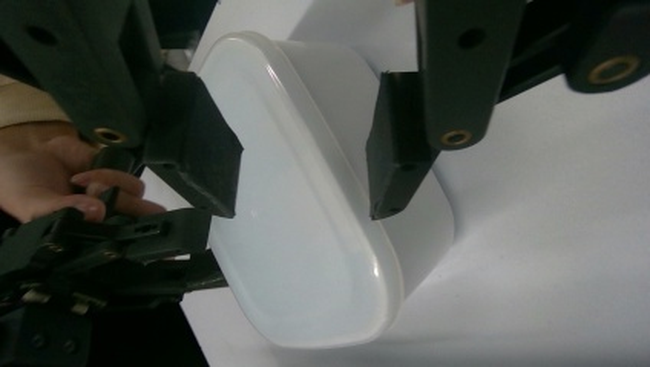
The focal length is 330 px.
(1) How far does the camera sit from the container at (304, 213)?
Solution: Its depth is about 11.7 cm.
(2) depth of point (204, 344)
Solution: About 47.8 cm from the camera.
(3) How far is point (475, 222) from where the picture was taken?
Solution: The depth is 14.2 cm.
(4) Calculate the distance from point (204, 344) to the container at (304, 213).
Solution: 45.6 cm
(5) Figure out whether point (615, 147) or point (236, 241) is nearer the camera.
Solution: The nearer one is point (615, 147).
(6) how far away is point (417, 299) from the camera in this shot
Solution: Somewhere near 17.7 cm.
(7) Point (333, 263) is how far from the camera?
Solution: It's roughly 11.3 cm from the lens.
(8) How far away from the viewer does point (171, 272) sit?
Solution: It's roughly 21.4 cm from the lens.
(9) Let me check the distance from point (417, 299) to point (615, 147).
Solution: Just about 11.2 cm.
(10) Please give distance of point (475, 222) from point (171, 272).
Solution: Just about 18.4 cm.
